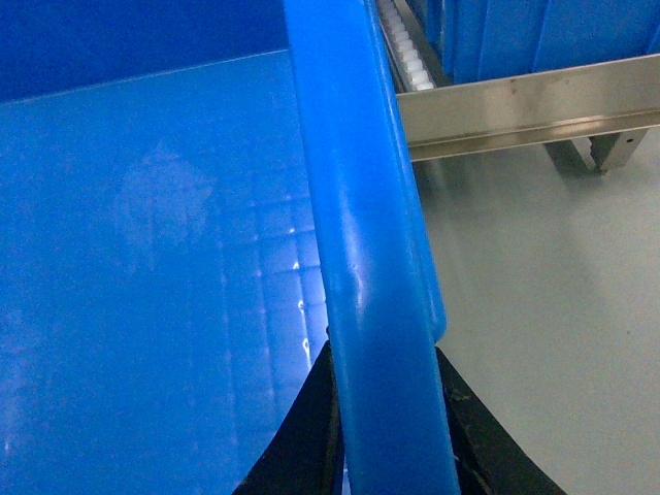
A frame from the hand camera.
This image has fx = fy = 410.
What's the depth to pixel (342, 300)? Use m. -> Roughly 0.068 m.
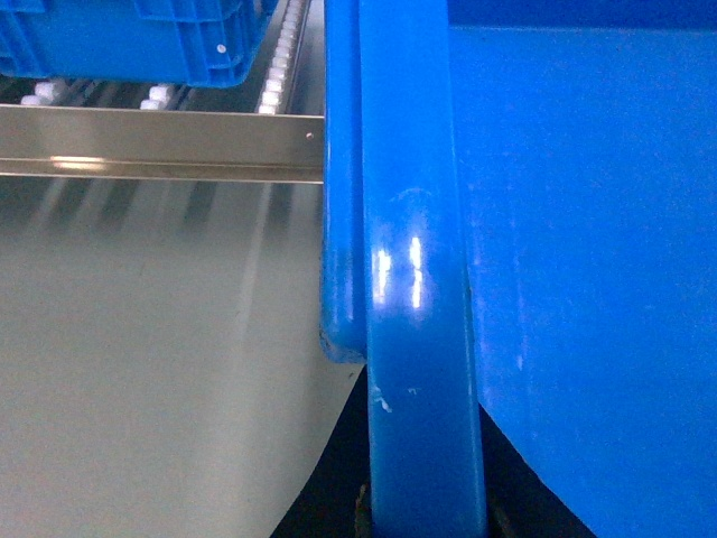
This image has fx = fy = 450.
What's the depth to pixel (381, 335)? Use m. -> Roughly 0.067 m.
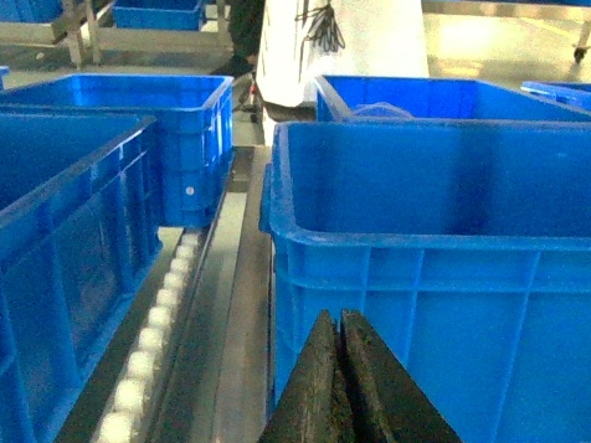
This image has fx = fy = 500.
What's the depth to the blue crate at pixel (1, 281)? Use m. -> Roughly 0.271 m.
